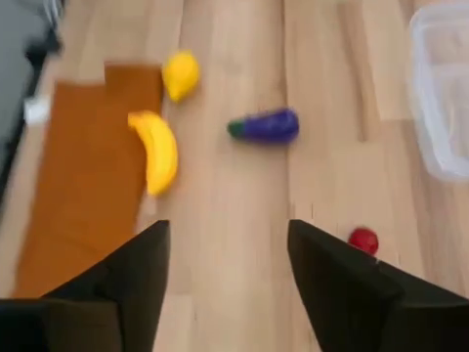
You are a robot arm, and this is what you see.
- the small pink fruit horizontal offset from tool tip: 13.1 centimeters to the right
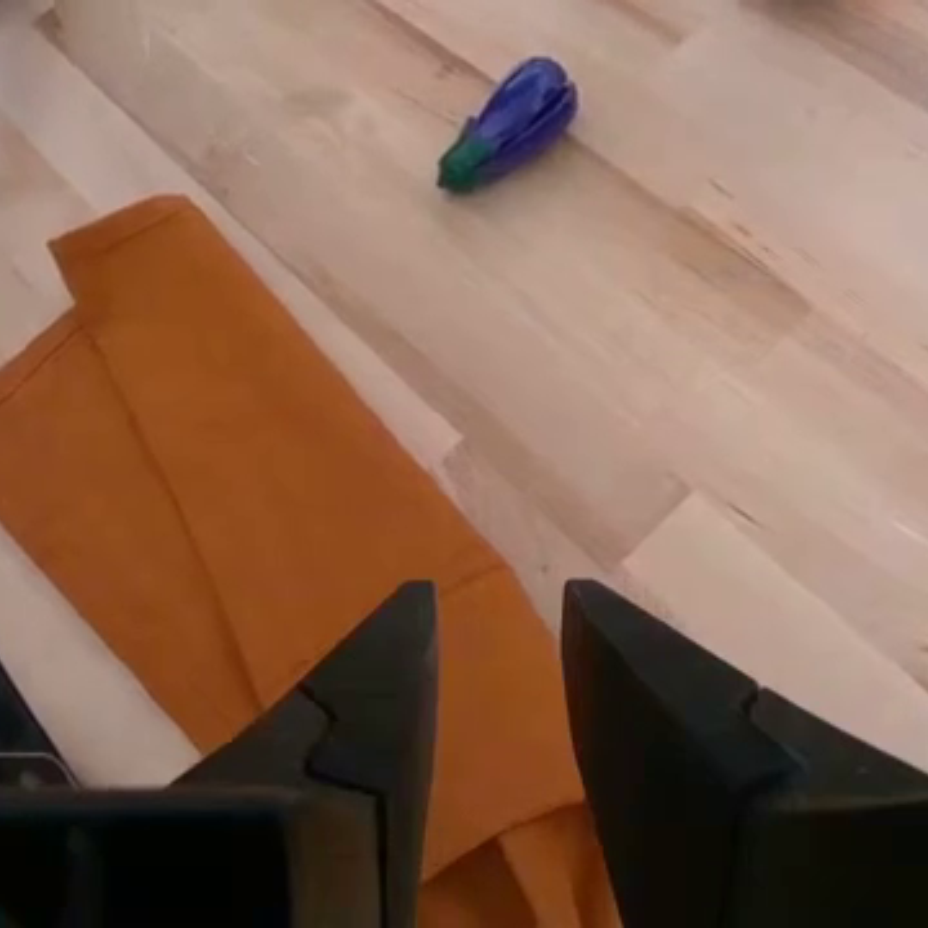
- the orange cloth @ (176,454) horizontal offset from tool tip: 11.9 centimeters to the left
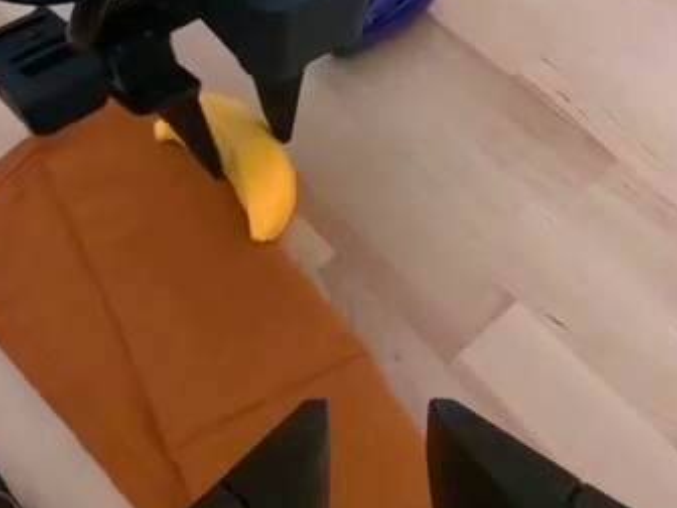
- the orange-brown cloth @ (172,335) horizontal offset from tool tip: 8.8 centimeters to the left
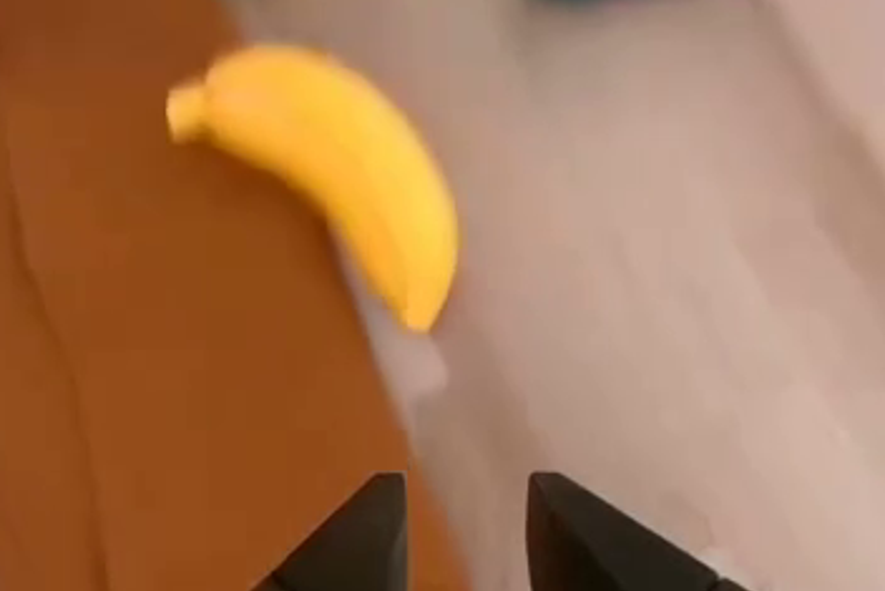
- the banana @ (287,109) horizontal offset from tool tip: 4.3 centimeters to the left
